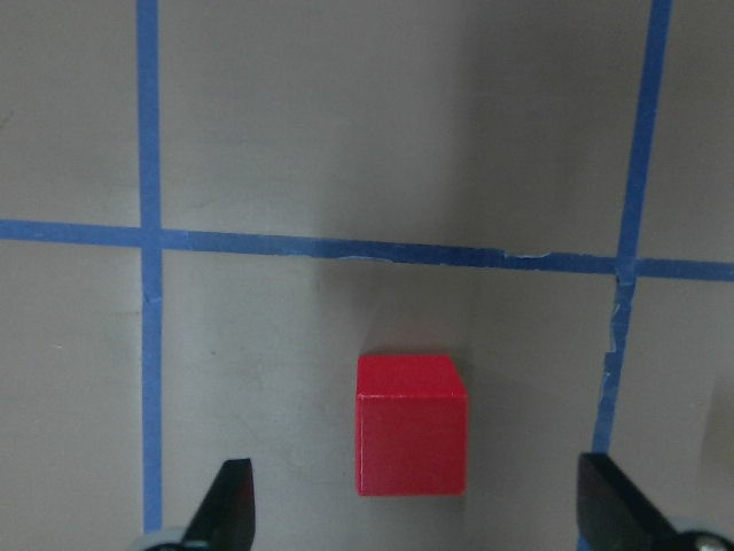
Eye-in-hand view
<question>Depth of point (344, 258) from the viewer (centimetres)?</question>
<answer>roughly 22.8 centimetres</answer>
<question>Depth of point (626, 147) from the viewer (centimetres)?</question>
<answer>roughly 22.2 centimetres</answer>
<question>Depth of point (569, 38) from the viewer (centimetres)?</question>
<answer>roughly 21.3 centimetres</answer>
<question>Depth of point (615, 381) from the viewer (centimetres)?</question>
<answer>roughly 24.0 centimetres</answer>
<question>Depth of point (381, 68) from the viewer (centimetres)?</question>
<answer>roughly 21.4 centimetres</answer>
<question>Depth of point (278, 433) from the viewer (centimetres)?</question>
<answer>roughly 24.0 centimetres</answer>
